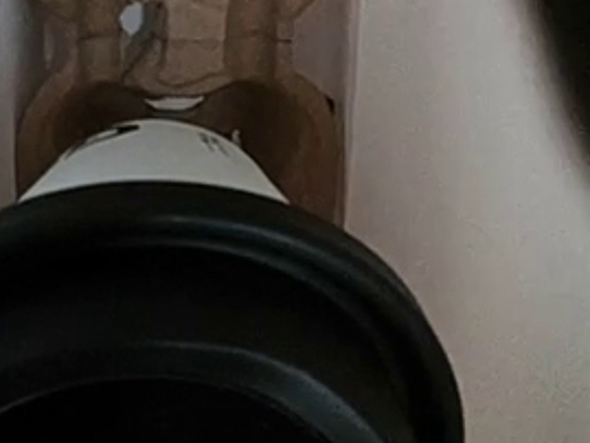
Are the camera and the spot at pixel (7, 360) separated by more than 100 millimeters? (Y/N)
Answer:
N
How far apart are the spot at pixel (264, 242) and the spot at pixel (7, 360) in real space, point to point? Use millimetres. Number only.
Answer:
32
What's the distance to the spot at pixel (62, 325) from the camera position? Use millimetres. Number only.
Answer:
74
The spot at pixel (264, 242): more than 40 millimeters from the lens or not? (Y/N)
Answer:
Y
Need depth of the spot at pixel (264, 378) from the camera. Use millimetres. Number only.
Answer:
76
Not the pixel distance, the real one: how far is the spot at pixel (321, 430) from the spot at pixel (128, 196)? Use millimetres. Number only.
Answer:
34
